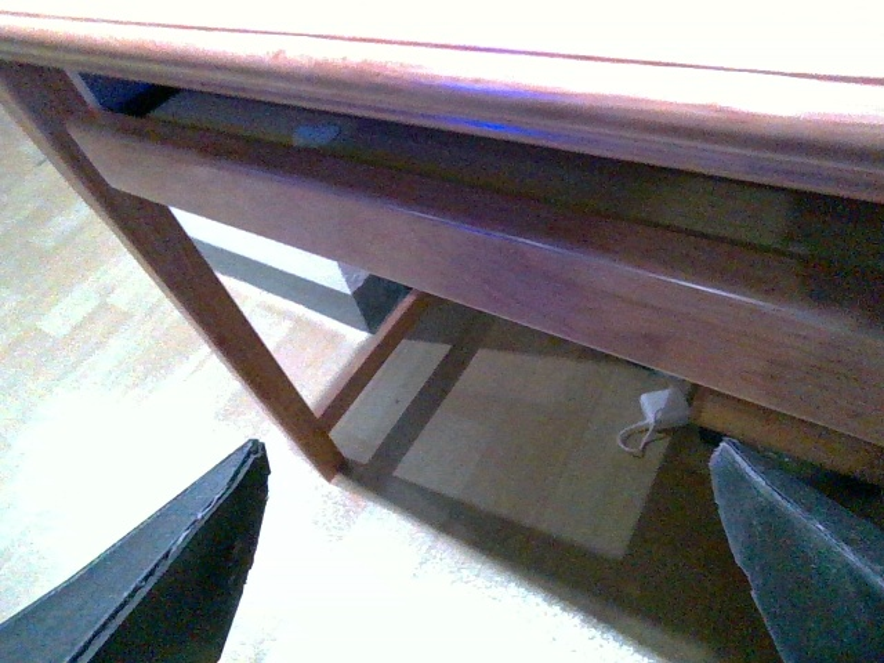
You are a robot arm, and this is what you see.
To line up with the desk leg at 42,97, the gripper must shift left.
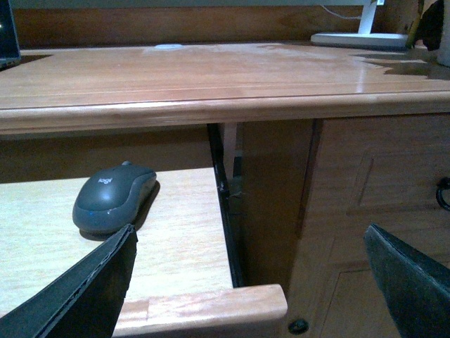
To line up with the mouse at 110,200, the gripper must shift left.
